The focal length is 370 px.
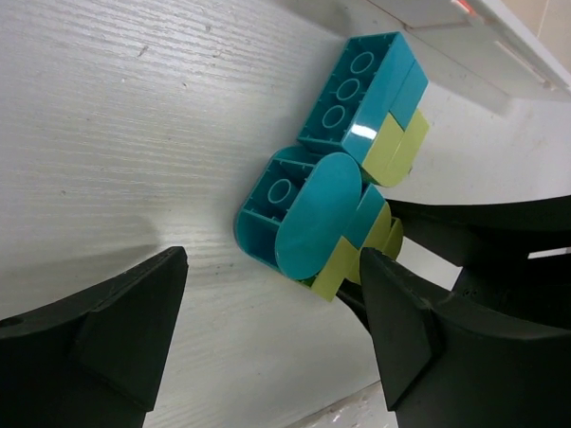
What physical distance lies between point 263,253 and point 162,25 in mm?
103

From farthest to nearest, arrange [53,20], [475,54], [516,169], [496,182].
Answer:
1. [516,169]
2. [496,182]
3. [475,54]
4. [53,20]

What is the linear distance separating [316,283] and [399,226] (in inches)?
2.77

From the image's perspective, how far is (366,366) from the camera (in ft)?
0.969

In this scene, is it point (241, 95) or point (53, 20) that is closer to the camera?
point (53, 20)

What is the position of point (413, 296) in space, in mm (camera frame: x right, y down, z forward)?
(32, 21, 92)

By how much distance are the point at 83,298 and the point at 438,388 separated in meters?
0.085

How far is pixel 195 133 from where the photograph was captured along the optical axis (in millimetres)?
156

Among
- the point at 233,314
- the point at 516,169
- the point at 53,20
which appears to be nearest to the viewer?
the point at 53,20

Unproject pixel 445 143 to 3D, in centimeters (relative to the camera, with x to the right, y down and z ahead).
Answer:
(12.5, -5.5, 28.7)

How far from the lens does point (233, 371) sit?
0.671ft

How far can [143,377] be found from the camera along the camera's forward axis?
0.108 metres

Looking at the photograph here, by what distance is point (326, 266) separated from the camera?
0.593ft

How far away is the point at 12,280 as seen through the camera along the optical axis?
12.8cm

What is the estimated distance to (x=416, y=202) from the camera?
282 mm

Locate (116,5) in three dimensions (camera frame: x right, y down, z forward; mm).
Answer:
(-58, -71, 127)

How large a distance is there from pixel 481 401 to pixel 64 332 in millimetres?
77

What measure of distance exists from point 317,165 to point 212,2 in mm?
78

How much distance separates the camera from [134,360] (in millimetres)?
101

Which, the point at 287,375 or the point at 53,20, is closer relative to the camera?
the point at 53,20

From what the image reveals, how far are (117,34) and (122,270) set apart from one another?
0.291ft

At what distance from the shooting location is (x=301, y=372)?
244 millimetres

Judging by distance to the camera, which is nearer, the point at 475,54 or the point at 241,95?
the point at 241,95
